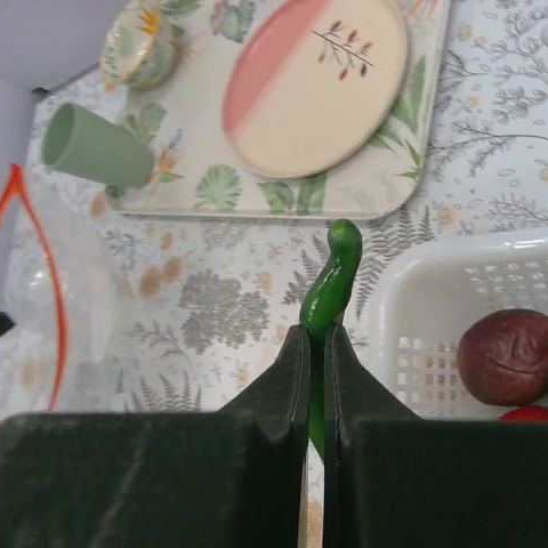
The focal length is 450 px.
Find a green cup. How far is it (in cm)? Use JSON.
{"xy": [85, 145], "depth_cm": 48.2}
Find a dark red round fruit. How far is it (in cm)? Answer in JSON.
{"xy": [510, 356], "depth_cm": 25.4}
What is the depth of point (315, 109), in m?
0.427
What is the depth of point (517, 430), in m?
0.033
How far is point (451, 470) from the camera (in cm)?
3.1
